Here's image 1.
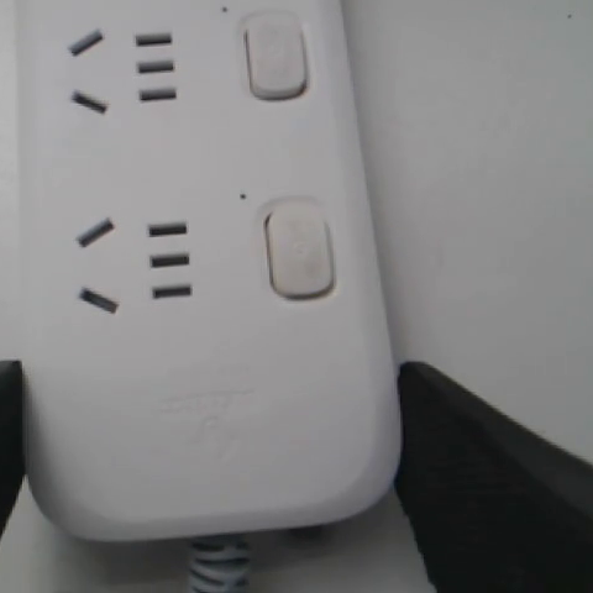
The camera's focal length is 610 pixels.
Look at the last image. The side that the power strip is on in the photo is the left.
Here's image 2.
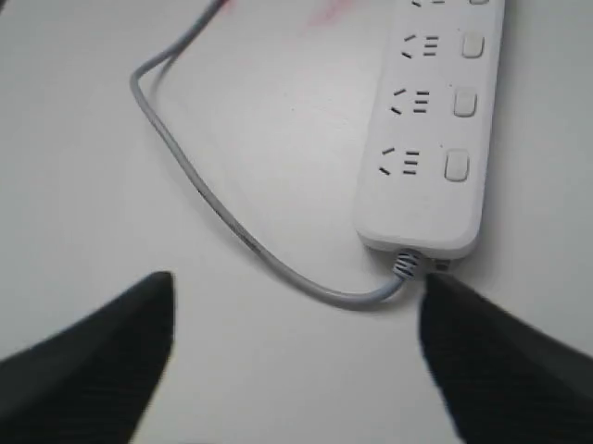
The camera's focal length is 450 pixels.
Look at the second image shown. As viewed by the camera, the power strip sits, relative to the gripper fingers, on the right.
